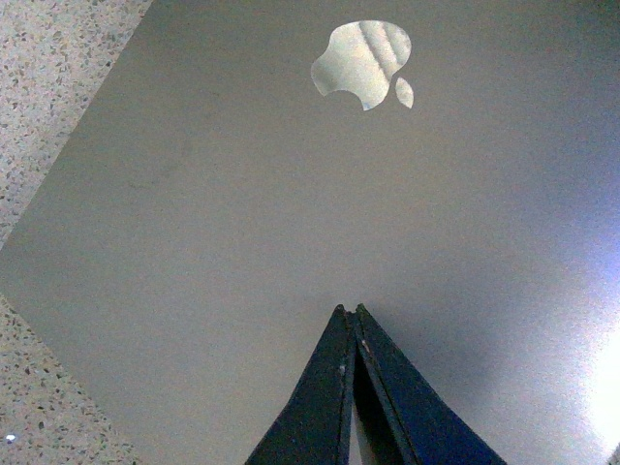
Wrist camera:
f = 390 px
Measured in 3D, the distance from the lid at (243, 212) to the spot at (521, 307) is 9 centimetres.
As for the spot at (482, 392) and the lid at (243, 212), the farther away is the lid at (243, 212).
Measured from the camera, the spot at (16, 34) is 19 centimetres away.
